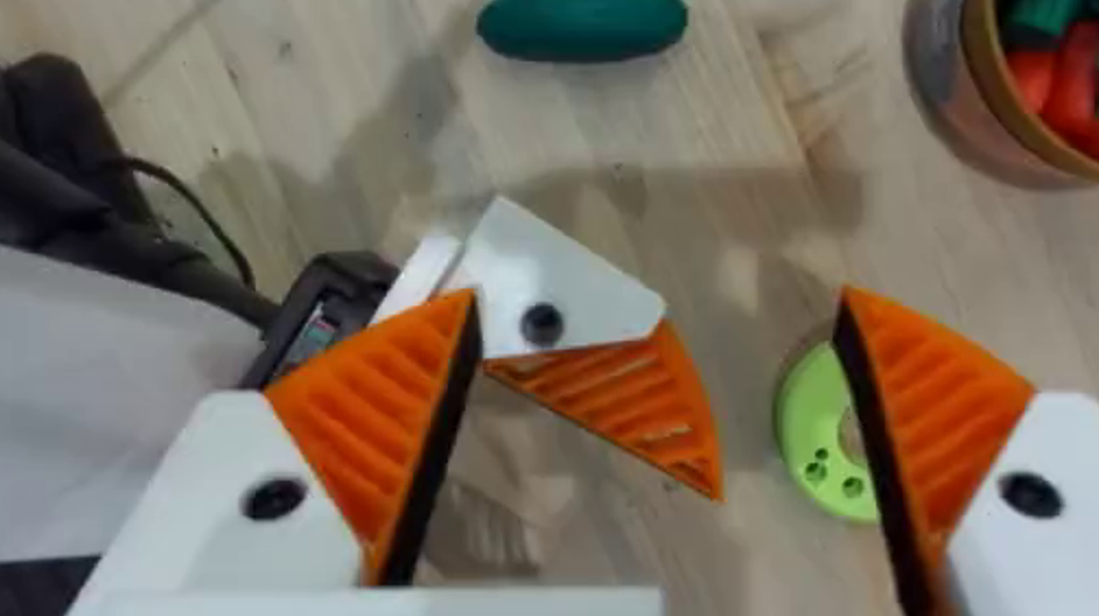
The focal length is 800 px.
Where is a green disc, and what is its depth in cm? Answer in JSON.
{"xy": [824, 429], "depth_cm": 36.4}
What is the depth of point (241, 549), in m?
0.108
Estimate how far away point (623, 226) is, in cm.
37.0
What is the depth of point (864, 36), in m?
0.363
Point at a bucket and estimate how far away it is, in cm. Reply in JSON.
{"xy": [1060, 55], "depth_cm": 31.0}
